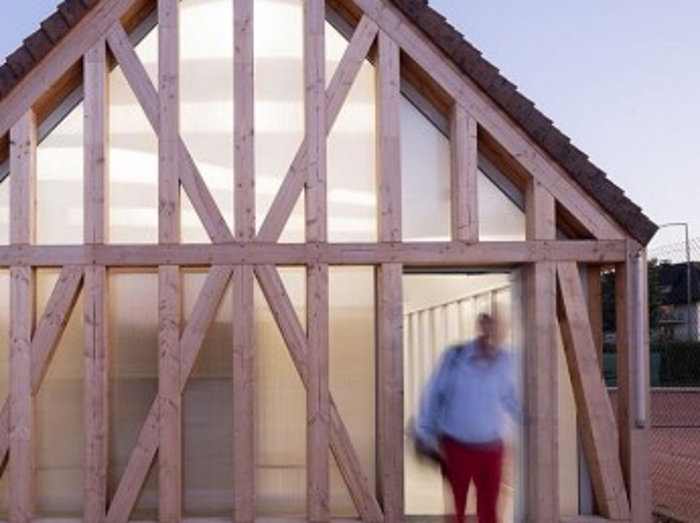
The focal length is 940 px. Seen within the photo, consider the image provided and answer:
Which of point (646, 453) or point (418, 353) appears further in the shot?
point (418, 353)

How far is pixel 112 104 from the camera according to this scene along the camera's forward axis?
8262 millimetres

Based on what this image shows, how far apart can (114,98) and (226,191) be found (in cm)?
132

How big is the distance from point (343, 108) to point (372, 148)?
0.45 m

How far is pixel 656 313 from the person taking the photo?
71528 millimetres

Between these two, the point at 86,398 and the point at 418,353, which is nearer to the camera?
the point at 86,398

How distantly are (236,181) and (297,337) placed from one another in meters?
1.44

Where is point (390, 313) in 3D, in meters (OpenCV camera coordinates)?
(0.34, 0.44, 8.22)

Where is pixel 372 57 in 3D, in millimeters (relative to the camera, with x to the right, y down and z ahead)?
(204, -1844, 8489)

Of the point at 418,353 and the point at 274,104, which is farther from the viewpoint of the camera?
the point at 418,353

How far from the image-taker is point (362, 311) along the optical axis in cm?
838

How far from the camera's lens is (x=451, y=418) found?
22.6 ft

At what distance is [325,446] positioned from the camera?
8.11 metres

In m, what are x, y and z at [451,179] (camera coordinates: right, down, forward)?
(0.89, -0.73, 8.47)

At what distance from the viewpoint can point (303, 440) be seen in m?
8.23

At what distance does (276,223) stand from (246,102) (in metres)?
1.11

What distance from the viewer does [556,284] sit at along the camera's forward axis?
842 cm

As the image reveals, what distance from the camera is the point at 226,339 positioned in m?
8.17

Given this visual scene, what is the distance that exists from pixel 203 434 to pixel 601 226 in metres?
3.88

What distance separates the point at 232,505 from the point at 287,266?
82.1 inches

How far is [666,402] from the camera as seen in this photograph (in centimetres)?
3538
